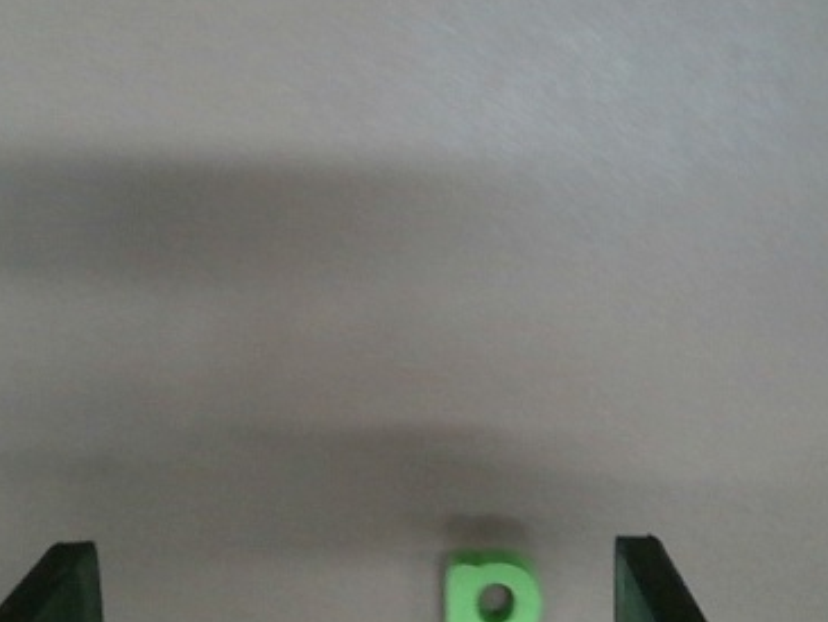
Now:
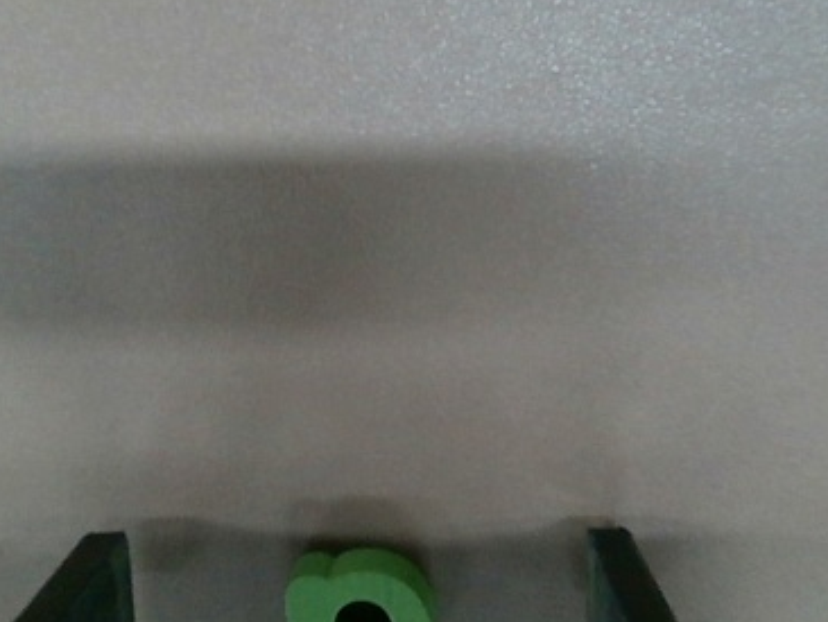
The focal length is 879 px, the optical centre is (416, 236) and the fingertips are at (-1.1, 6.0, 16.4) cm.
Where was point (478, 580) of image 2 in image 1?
[545, 560]
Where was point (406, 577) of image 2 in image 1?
[523, 566]
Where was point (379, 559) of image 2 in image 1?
[506, 555]
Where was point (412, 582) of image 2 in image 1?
[527, 569]
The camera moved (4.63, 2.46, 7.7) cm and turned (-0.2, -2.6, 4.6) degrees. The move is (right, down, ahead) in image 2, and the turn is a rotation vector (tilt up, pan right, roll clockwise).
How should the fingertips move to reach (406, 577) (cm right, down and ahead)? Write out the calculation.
Match in image 1: (523, 566)
Lens distortion: small
Without the rotation = (523, 566) rotated by (0.2, 2.6, -4.6) degrees = (590, 554)
Parallax in x = 590 - 406 = 184 px
Pixels from centre = 590 - 416 = 174 px
Depth = (focal length * move right - pixels from centre * move ahead) / parallax = (879 * 4.63 - 174 * 7.7) / 184 = (4069.77 - 1339.8) / 184 = 2729.97 / 184 = 14.8 cm
Right of the camera = (x - centre x) * depth / focal length = (406 - 416) * 14.8 / 879 = -0.2 cm
Down from the camera = (y - centre y) * depth / focal length = (577 - 236) * 14.8 / 879 = 5.7 cm
Offset = (right, down, depth) - fingertips = (-0.2, 5.7, 14.8) - (-1.1, 6.0, 16.4) = (0.9, -0.3, -1.6) cm
Would closing now pinch that exact spot? yes
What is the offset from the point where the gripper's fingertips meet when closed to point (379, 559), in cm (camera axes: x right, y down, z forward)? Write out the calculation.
Match in image 1: (506, 555)
Lens distortion: small
Without the rotation = (506, 555) rotated by (0.2, 2.6, -4.6) degrees = (572, 544)
Parallax in x = 572 - 379 = 193 px
Pixels from centre = 572 - 416 = 156 px
Depth = (focal length * move right - pixels from centre * move ahead) / parallax = (879 * 4.63 - 156 * 7.7) / 193 = (4069.77 - 1201.2) / 193 = 2868.57 / 193 = 14.9 cm
Right of the camera = (x - centre x) * depth / focal length = (379 - 416) * 14.9 / 879 = -0.6 cm
Down from the camera = (y - centre y) * depth / focal length = (559 - 236) * 14.9 / 879 = 5.5 cm
Offset = (right, down, depth) - fingertips = (-0.6, 5.5, 14.9) - (-1.1, 6.0, 16.4) = (0.5, -0.5, -1.5) cm
Would closing now pinch that exact spot? yes
